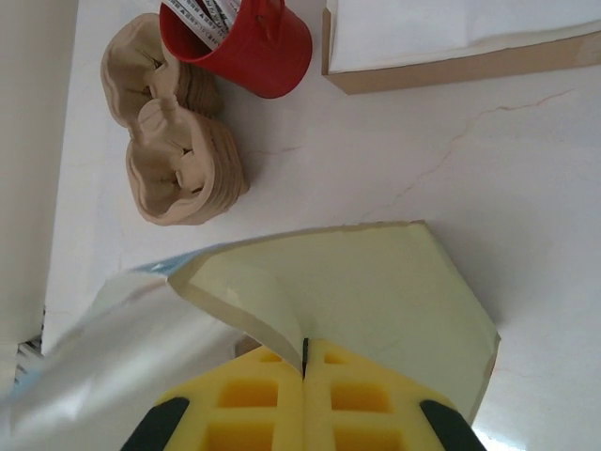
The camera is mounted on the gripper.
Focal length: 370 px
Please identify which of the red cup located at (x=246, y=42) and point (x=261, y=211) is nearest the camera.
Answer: The red cup located at (x=246, y=42) is closer.
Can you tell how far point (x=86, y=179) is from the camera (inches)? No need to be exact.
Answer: About 23 inches.
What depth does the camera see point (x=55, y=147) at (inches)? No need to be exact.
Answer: Looks like 27 inches.
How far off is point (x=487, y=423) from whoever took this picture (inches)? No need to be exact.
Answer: About 12 inches from the camera.
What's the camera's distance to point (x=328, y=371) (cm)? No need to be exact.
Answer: Somewhere near 7 centimeters.
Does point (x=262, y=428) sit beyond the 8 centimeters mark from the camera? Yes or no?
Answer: No.
